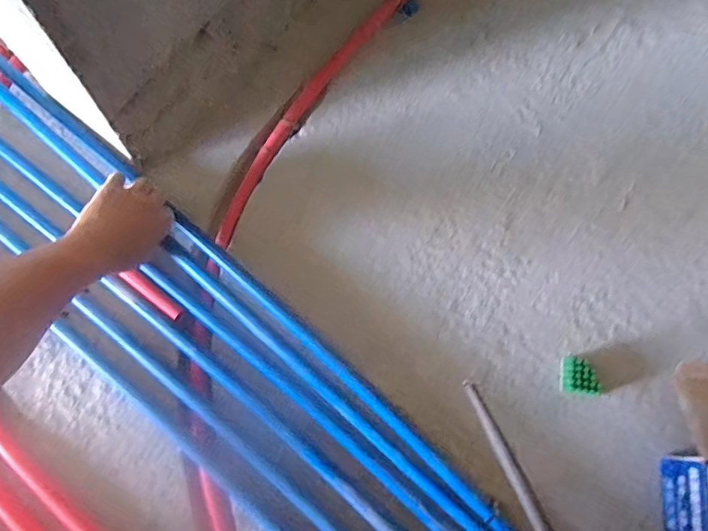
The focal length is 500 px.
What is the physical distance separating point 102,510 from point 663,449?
0.645 metres

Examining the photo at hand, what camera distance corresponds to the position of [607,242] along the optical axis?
0.683 meters

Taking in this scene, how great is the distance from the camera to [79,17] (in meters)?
0.462

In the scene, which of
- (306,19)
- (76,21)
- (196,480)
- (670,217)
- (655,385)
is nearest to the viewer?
(76,21)

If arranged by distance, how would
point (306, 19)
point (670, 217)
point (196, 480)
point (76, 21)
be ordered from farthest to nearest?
1. point (306, 19)
2. point (670, 217)
3. point (196, 480)
4. point (76, 21)

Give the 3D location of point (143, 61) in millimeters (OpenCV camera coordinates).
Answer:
(-241, -233, 556)

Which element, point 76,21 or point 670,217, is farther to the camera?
point 670,217

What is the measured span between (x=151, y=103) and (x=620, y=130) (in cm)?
64.5

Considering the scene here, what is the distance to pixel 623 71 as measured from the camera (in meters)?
0.772

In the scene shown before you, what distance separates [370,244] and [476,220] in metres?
0.147

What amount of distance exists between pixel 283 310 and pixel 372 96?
0.352 metres

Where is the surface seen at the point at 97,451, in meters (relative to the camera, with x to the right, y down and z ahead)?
(-0.302, 0.219, 0.567)

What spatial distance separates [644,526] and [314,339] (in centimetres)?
43.1

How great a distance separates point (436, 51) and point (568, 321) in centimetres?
43.9

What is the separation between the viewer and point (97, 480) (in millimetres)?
555

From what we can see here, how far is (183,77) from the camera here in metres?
0.637

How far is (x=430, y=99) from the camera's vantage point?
0.739 metres

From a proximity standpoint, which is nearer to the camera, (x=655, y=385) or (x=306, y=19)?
(x=655, y=385)

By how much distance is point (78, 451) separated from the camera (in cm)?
56.3

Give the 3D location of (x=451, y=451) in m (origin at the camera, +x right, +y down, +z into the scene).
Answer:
(0.113, 0.217, 0.590)

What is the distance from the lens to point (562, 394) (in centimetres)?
61.2

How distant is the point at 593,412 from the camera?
0.613 metres

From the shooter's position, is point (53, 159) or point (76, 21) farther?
point (53, 159)
